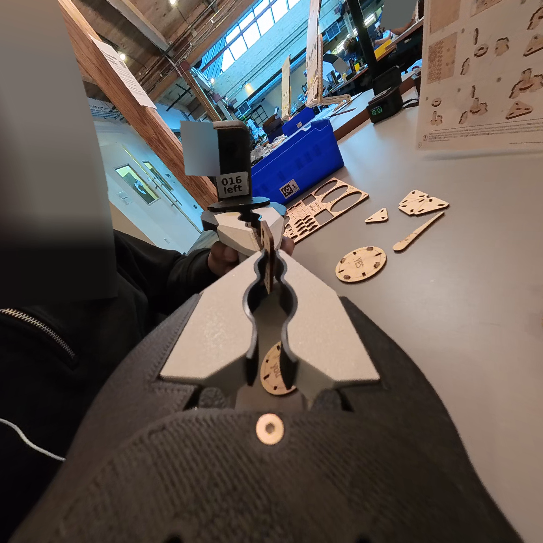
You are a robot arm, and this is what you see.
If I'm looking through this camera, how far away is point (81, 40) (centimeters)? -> about 145.5 centimeters
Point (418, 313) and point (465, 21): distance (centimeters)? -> about 30.2 centimeters
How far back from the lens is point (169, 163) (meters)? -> about 1.846 meters
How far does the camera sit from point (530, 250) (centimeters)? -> about 15.3 centimeters
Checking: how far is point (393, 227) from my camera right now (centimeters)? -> about 25.7 centimeters
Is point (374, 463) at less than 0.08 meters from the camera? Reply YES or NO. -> YES
